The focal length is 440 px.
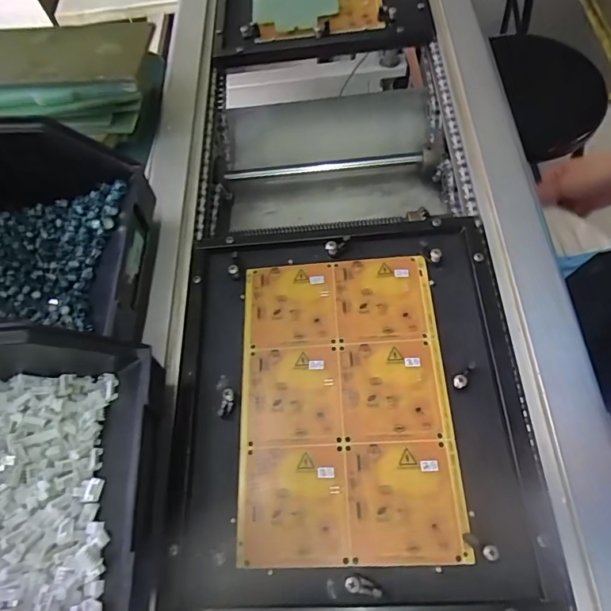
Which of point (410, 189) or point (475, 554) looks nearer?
point (475, 554)

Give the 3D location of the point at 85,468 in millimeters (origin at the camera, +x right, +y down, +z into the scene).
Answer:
(-136, 101, 274)

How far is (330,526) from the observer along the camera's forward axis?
279 mm

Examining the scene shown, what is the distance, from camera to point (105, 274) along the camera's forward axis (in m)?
0.329

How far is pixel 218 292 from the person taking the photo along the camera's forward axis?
0.368 m

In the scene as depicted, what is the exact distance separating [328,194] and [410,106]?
174 millimetres

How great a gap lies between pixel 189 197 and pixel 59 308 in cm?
14.2

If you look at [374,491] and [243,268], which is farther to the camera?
[243,268]

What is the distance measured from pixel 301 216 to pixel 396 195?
114 millimetres

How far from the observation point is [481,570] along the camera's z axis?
0.851 ft

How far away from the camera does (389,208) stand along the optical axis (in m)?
0.515

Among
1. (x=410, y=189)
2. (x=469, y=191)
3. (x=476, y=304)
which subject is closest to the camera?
(x=476, y=304)

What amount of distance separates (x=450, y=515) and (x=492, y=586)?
4.1 centimetres

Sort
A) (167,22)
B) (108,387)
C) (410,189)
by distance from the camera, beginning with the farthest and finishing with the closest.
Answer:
(167,22), (410,189), (108,387)

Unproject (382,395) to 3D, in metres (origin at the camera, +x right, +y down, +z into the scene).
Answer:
(0.054, 0.063, 0.310)

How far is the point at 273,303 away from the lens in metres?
0.349

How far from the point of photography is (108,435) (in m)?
0.286

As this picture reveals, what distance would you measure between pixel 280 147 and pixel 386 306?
13.39 inches

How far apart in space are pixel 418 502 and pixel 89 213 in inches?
12.45

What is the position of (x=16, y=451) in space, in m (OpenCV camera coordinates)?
(-0.175, 0.088, 0.269)

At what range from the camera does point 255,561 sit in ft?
0.904

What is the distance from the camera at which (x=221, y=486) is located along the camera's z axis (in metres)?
0.305

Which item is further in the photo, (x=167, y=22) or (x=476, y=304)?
(x=167, y=22)
